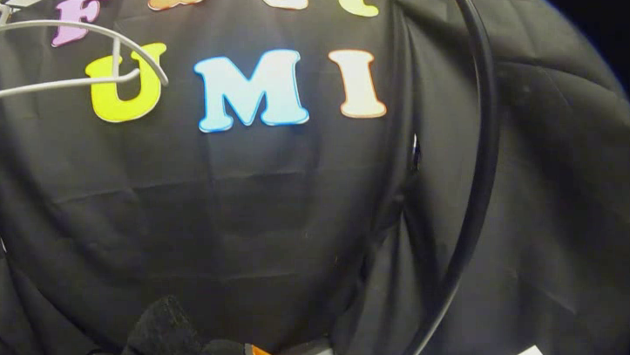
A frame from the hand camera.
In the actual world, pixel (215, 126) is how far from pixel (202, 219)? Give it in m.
0.323 m.
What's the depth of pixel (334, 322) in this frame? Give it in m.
0.960 m.
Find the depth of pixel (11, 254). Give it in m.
0.492 m.
